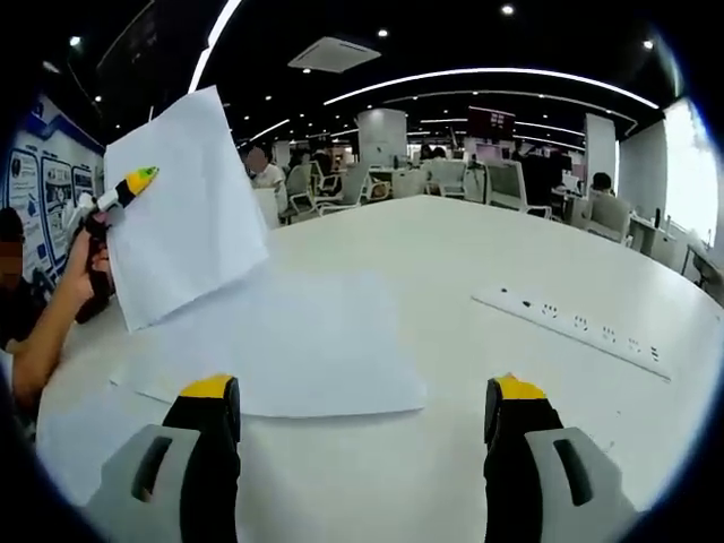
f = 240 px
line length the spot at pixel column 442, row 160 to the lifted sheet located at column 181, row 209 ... 141.7 in
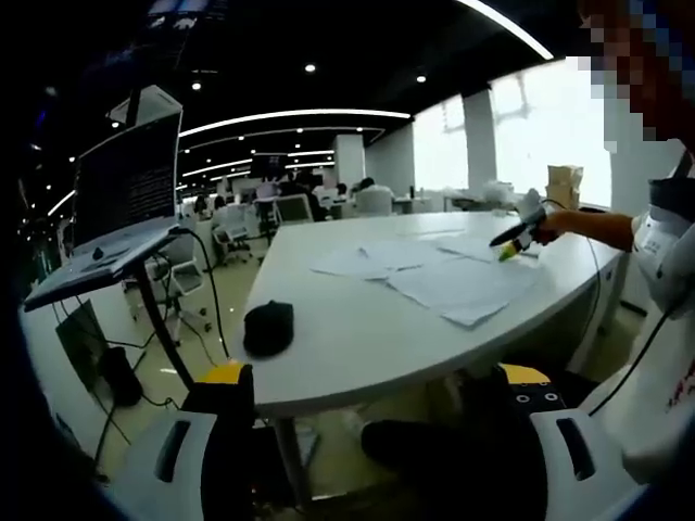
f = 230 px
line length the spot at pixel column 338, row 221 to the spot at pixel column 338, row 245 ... 22.8 in
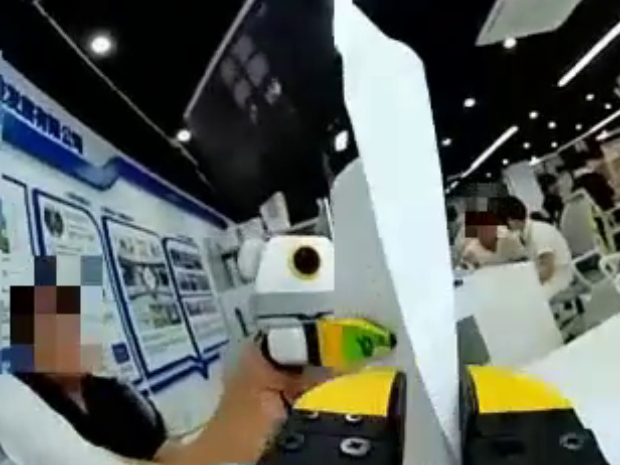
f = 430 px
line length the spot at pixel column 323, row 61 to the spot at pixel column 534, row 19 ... 123.5 in
